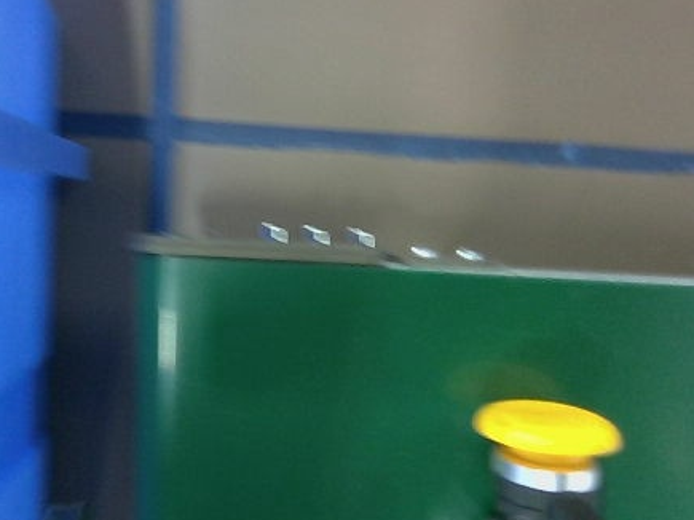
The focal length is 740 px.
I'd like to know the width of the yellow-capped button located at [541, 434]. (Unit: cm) Somewhere near 2.1cm.
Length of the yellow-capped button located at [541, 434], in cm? 4.8cm.
